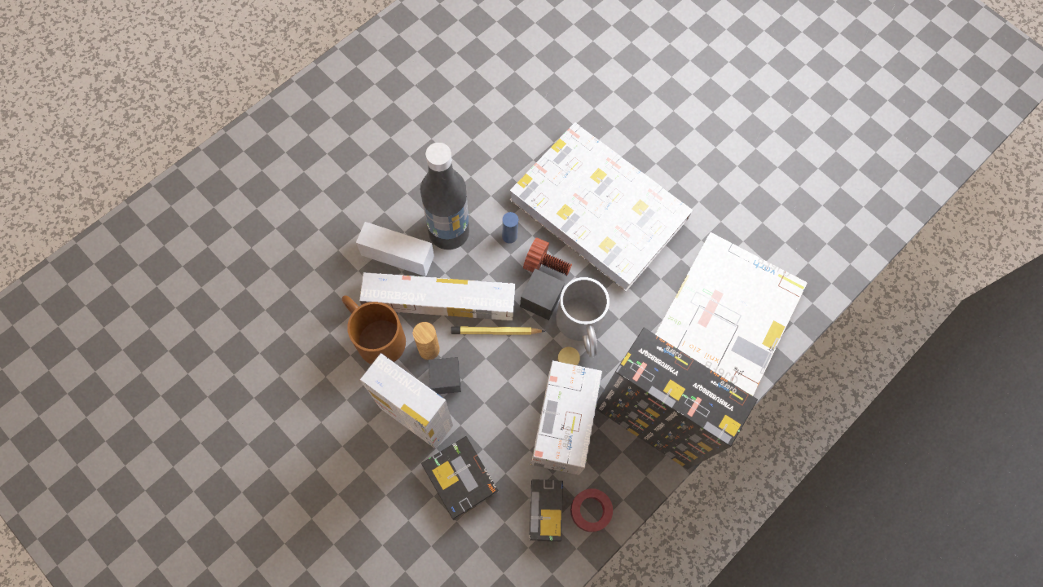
Length of the straight line joining the cylinder near column 569, row 356 and the box near column 408, row 400, in millimetres?
Best guess: 260 millimetres.
How far back from the lens is the pencil near column 495, row 330, in millimetres?
Roughly 1114 millimetres from the viewpoint.
Where along the depth axis is the cylinder near column 569, row 356, counting from the camera, in millimetres?
The camera is 1083 millimetres from the cylinder near column 569, row 356.
What's the depth of the box near column 408, row 400 in this frame, in millimetres?
The camera is 914 millimetres from the box near column 408, row 400.
Report the depth value at the spot at pixel column 457, row 386. Answer in millimetres.
It's about 1057 millimetres away.
Is the spot at pixel column 678, row 296 at less than 700 millimetres from the camera? Reply YES or NO.
NO.
How far is the spot at pixel column 468, row 505 from me, looking through this camera, in millimetres?
Somewhere near 1018 millimetres.
does the spot at pixel column 611, row 272 sit closer to the lens than the spot at pixel column 681, row 377 does
Reply YES or NO.
NO.
